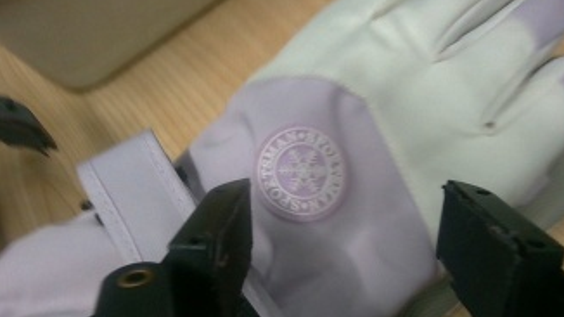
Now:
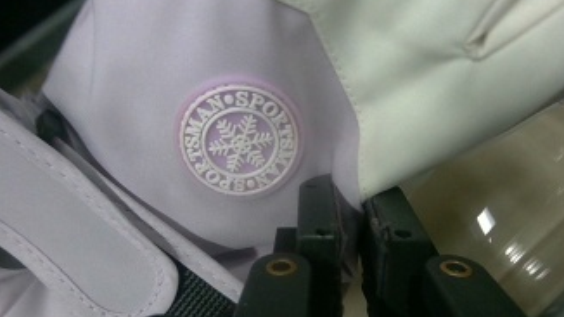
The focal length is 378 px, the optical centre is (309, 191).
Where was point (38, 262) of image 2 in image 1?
moved
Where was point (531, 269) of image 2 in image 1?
out of view
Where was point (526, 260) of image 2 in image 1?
out of view
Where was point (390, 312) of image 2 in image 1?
on the gripper
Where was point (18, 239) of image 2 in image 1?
moved
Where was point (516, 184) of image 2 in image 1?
out of view
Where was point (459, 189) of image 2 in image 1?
out of view
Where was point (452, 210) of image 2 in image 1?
out of view
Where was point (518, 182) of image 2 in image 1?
out of view
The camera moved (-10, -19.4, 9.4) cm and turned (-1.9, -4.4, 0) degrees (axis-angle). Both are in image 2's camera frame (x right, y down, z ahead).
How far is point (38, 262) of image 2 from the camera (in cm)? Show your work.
Same point in image 1: it moved, so can't triangulate
Estimated depth ≈ 9.8 cm
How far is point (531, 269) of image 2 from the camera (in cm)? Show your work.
Same point in image 1: out of view, so can't triangulate
Estimated depth ≈ 16.0 cm
